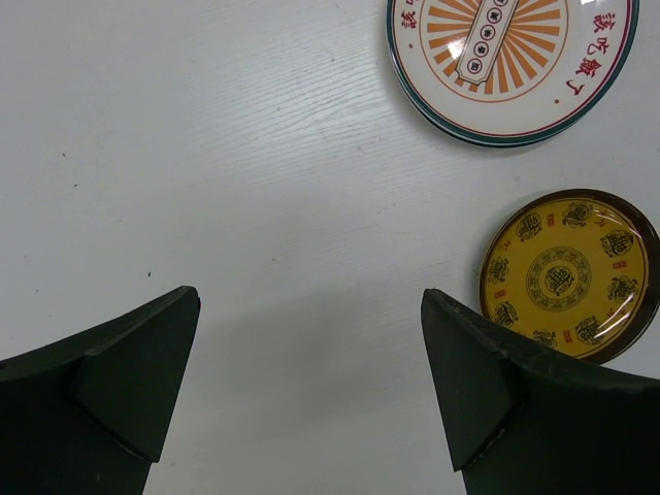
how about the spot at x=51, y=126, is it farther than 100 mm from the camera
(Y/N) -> Y
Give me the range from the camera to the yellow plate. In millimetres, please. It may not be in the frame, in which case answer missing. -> 333
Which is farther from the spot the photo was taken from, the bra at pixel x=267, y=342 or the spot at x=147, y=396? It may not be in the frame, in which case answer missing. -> missing
